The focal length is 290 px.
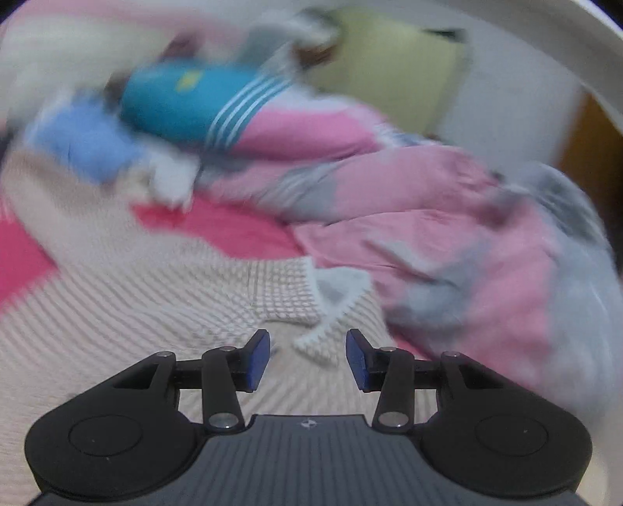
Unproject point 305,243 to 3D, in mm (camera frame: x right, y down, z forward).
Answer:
(-5, -44, 534)

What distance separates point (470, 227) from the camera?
50.3 cm

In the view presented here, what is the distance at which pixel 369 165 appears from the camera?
58.9 centimetres

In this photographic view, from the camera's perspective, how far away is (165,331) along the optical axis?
0.269 metres

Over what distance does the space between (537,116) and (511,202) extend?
1948mm

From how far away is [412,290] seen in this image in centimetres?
42.4

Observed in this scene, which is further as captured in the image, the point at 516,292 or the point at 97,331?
the point at 516,292

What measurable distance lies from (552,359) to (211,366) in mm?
488

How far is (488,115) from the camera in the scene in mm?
1687

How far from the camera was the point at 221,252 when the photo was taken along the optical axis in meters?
0.415

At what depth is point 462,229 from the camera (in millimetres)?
501

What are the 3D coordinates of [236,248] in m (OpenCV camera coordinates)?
(-0.116, -0.032, 0.469)

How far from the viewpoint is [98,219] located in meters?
0.358

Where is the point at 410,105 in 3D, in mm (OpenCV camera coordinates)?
(686, -1094, 1683)

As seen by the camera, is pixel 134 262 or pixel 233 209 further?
pixel 233 209

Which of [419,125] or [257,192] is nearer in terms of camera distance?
[257,192]

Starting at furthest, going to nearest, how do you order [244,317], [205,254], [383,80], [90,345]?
[383,80] → [205,254] → [244,317] → [90,345]

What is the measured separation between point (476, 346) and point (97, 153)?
735 mm

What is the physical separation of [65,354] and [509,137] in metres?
2.487

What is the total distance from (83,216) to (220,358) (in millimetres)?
421

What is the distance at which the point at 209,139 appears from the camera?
1.975 feet

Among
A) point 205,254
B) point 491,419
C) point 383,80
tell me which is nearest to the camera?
point 491,419

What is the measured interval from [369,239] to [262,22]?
3.160ft
